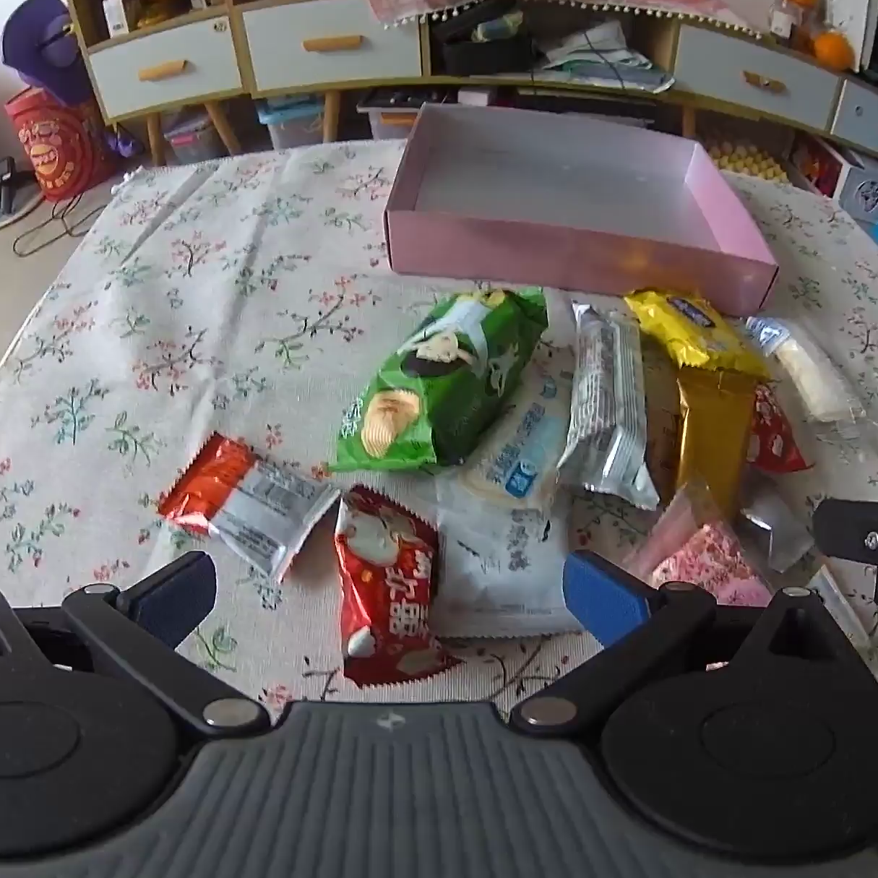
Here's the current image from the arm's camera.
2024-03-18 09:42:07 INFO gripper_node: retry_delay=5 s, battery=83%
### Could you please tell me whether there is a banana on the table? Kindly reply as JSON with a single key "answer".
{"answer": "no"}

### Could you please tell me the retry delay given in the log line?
5 s

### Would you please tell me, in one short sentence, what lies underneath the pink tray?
A table covered with a floral cloth is underneath it.

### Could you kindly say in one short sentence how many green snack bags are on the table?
There is one green snack bag on the table.

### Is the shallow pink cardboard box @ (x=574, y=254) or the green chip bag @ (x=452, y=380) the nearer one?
the green chip bag

